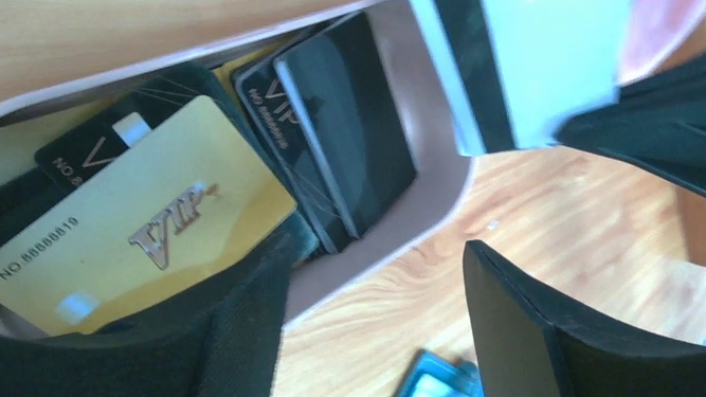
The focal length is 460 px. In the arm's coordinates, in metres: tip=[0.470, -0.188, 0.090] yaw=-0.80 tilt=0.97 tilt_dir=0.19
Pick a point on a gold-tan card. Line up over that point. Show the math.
Gold-tan card: pixel (180, 206)
Where the gripper would land: (308, 220)
Error right in the image: about -0.049 m
Error up in the image: about 0.010 m
Image right, in the arm's axes = (cos(yaw), sin(yaw)) = (cos(-0.80), sin(-0.80)) = (0.697, -0.717)
Image up, in the arm's axes = (-sin(yaw), cos(yaw)) = (0.717, 0.697)
Move = error right * image right + error up * image up = -0.049 * (0.697, -0.717) + 0.010 * (0.717, 0.697) = (-0.027, 0.042) m
Goal = tip + move = (0.470, -0.188) + (-0.027, 0.042) = (0.443, -0.146) m
Length of the move = sqrt((-0.027)^2 + 0.042^2) = 0.050 m
Lined up already (within 0.02 m)? 0.050 >= 0.02, so no
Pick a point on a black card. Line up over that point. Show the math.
Black card: pixel (330, 70)
Where the gripper would land: (308, 220)
Error right in the image: about 0.009 m
Error up in the image: about 0.060 m
Image right, in the arm's axes = (cos(yaw), sin(yaw)) = (cos(-0.80), sin(-0.80)) = (0.697, -0.717)
Image up, in the arm's axes = (-sin(yaw), cos(yaw)) = (0.717, 0.697)
Move = error right * image right + error up * image up = 0.009 * (0.697, -0.717) + 0.060 * (0.717, 0.697) = (0.049, 0.035) m
Goal = tip + move = (0.470, -0.188) + (0.049, 0.035) = (0.519, -0.153) m
Length of the move = sqrt(0.049^2 + 0.035^2) = 0.060 m
Lined up already (within 0.02 m)? 0.060 >= 0.02, so no
